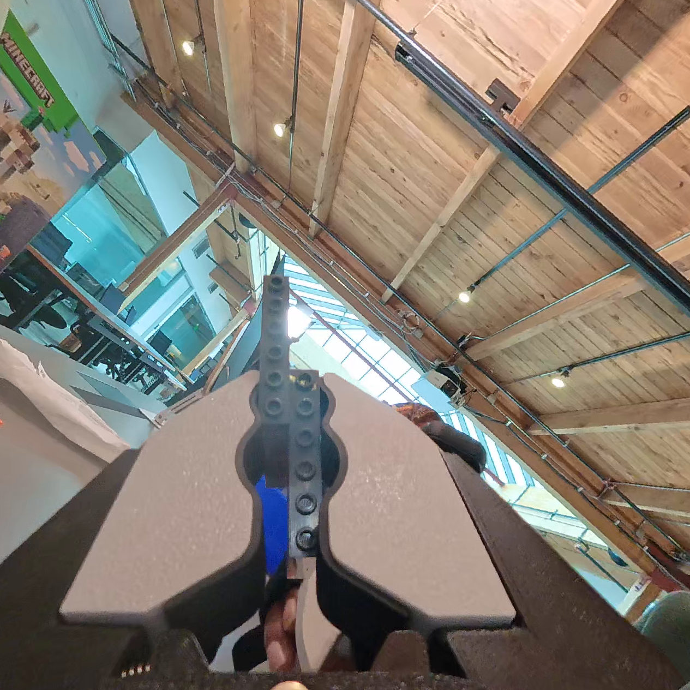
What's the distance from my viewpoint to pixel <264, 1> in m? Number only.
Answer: 3.93
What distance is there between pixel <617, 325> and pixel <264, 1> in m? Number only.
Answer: 3.84
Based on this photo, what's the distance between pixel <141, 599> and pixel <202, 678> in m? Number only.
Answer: 0.02
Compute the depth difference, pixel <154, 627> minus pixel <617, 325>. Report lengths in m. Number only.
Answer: -3.82
